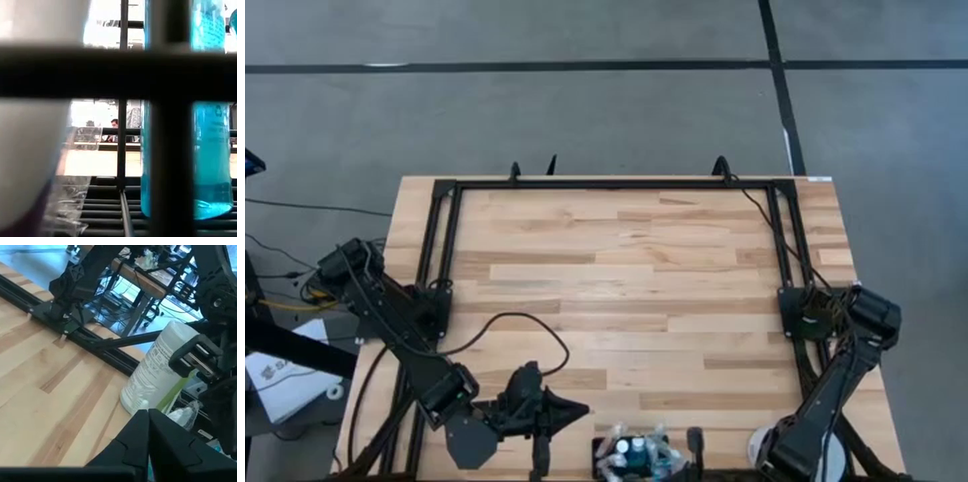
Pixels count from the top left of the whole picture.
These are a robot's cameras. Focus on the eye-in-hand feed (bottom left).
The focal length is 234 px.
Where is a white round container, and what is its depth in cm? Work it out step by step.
Position in the image: (159, 371)
Edge pixels: (142, 358), (183, 386)
Size in the image = sqrt((183 - 142)^2 + (386 - 358)^2) = 50 px
Actual size ≈ 10.3 cm
Depth = focal length * actual size / size in the image = 234 * 10.3 / 50 = 48.2 cm
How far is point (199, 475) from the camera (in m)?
0.053
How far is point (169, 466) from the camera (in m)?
0.072
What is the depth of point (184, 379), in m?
0.473
